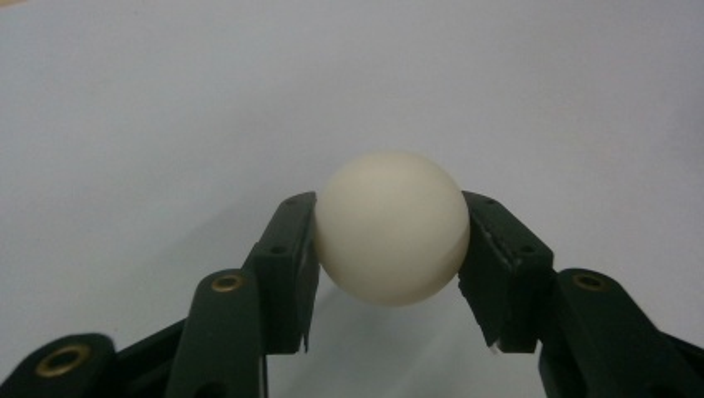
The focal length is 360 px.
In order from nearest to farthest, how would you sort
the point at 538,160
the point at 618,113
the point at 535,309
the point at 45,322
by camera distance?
1. the point at 535,309
2. the point at 45,322
3. the point at 538,160
4. the point at 618,113

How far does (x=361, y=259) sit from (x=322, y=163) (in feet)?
0.332

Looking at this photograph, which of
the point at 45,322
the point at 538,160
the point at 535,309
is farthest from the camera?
the point at 538,160

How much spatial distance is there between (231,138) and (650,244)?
0.205m

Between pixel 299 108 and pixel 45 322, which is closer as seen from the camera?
pixel 45 322

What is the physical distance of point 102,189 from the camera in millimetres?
151

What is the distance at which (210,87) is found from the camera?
7.34 inches

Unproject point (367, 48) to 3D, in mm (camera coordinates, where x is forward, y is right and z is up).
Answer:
(217, 9, 91)

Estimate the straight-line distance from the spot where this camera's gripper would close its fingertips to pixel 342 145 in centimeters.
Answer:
7.4

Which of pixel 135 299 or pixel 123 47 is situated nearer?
pixel 135 299

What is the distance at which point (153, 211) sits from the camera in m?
0.149

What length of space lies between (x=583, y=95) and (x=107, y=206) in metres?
0.263

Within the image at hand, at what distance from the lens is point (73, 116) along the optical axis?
0.167 metres

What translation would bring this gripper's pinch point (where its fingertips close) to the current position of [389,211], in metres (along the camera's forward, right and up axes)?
(-0.046, -0.003, 0.005)

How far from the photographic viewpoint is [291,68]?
0.200m

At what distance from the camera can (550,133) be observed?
0.200 m

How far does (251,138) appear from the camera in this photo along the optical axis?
174 mm

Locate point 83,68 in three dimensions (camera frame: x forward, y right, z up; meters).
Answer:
(0.182, -0.137, 0.067)

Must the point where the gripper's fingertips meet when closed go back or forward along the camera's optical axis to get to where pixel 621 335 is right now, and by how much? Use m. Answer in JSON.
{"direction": "back", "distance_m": 0.061}

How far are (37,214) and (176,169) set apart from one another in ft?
0.177

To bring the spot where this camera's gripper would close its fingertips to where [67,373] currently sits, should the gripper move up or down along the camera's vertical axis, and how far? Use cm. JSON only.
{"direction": "down", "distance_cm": 1.7}

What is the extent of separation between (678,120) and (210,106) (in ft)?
0.897

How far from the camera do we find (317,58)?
0.207 metres

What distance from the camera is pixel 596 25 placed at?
0.263 m

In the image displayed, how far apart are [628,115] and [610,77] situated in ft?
0.110

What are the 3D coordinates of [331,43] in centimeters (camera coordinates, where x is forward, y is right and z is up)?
(21.5, -1.3, 9.3)
